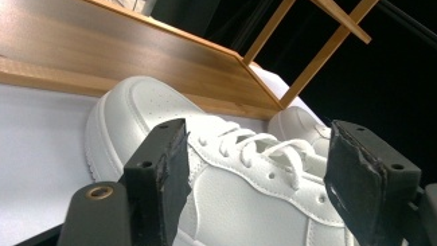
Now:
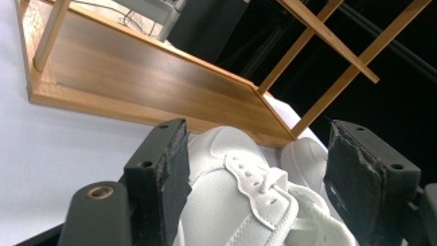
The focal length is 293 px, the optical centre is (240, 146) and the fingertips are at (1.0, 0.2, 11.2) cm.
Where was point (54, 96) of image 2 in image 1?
out of view
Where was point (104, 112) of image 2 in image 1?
[56, 86]
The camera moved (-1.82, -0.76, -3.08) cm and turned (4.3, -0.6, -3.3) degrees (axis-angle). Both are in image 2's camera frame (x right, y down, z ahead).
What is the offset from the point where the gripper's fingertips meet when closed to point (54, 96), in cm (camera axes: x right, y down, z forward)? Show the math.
In image 1: out of view, so can't triangulate
Depth by eye ≈ 24.4 cm
Right of the camera ≈ -15.7 cm
Down from the camera ≈ -4.3 cm
Offset = (right, down, depth) - fingertips = (-15.7, -4.3, 24.4) - (1.0, 0.2, 11.2) = (-16.7, -4.5, 13.2) cm
If I closed now, would that point be between the fingertips? no
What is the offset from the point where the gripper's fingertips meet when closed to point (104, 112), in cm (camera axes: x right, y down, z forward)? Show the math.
In image 1: (56, 86)
Lens distortion: small
Without the rotation = (56, 86) rotated by (-4.3, 0.6, 3.3) degrees = (66, 99)
Shift in x = 66 - 104 = -38 px
Pixels from centre = 66 - 240 = -174 px
Depth = (focal length * move right - pixels from centre * move ahead) / shift = (293 * (-1.82) - (-174) * (-3.08)) / (-38) = (-533.26 - 535.92) / (-38) = -1069.18 / (-38) = 28.1 cm
Right of the camera ≈ -13.2 cm
Down from the camera ≈ -3.4 cm
Offset = (right, down, depth) - fingertips = (-13.2, -3.4, 28.1) - (1.0, 0.2, 11.2) = (-14.2, -3.6, 16.9) cm
If I closed now, would that point be between the fingertips? no
